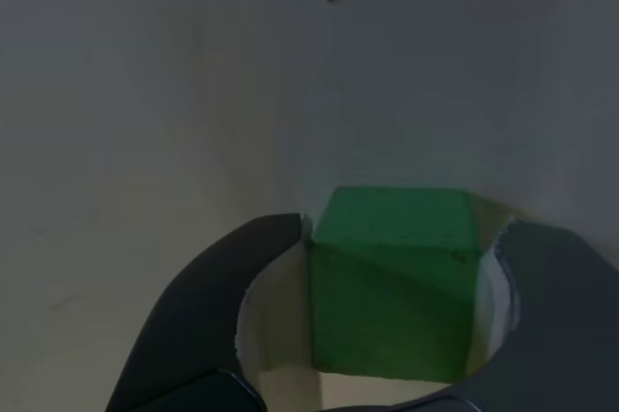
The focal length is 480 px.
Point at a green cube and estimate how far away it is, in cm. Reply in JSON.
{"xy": [394, 252], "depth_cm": 10.4}
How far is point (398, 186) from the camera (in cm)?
13.4
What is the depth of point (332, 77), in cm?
12.2
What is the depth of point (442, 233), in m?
0.11
